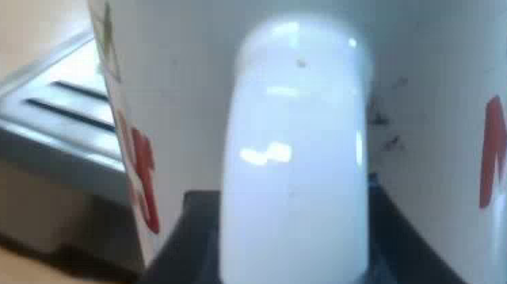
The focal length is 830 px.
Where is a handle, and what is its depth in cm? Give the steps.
Position in the image: (292, 238)
Edges: (223, 191), (367, 193)
Size in pixels = sqrt((367 - 223)^2 + (193 - 191)^2) = 144 px
Actual size ≈ 1.7 cm
Distance from the camera = focal length * actual size / size in pixels = 830 * 1.7 / 144 = 9.8 cm
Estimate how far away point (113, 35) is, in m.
0.141
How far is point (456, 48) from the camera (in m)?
0.138
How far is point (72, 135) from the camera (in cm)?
32.6
